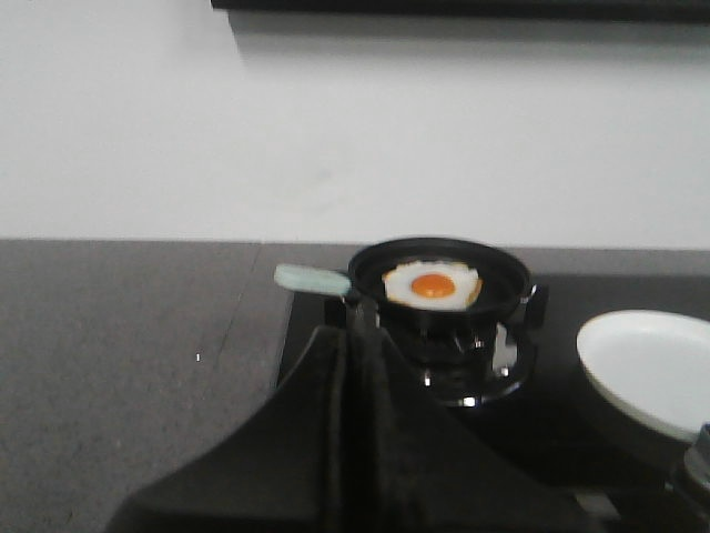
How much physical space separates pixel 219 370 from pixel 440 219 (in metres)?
0.398

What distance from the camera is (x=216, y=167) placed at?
2.433ft

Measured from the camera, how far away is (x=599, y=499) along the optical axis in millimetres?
372

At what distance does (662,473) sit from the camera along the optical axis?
1.289 ft

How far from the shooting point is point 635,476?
39.0cm

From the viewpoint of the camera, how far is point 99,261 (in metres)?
0.714

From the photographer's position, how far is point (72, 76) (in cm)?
68.9

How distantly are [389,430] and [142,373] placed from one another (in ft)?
1.570

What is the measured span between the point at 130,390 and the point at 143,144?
14.49 inches

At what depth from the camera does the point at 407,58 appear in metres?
0.685

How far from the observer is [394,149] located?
734 mm

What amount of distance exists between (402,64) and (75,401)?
1.690 feet

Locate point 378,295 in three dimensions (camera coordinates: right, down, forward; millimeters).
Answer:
(19, 45, 451)

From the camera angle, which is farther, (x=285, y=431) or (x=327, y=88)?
(x=327, y=88)

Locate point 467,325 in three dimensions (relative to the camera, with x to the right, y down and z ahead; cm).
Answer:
(8.9, 6.7, 43.5)

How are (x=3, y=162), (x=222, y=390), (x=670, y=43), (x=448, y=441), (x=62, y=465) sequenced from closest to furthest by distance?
(x=448, y=441)
(x=62, y=465)
(x=222, y=390)
(x=670, y=43)
(x=3, y=162)

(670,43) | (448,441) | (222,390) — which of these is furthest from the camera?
(670,43)

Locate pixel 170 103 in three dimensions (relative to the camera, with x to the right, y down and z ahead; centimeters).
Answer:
(-23.9, -17.8, 70.5)

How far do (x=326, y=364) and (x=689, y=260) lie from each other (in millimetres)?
794

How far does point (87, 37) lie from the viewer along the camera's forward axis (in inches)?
26.40

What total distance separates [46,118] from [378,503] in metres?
0.784

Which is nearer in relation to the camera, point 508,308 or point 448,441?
point 448,441

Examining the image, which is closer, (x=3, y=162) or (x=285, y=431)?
(x=285, y=431)
